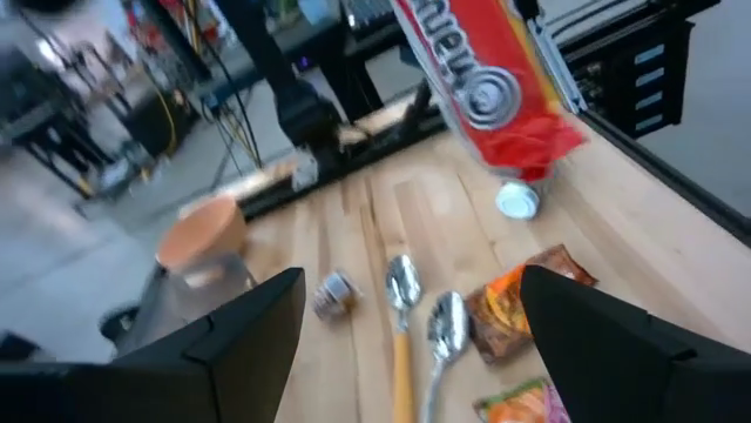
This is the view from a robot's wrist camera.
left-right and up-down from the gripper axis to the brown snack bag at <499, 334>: right by 99 millimetres, down by 164 millimetres
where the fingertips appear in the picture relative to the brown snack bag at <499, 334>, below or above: above
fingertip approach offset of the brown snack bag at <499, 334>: 191 millimetres
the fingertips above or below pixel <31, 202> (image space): below
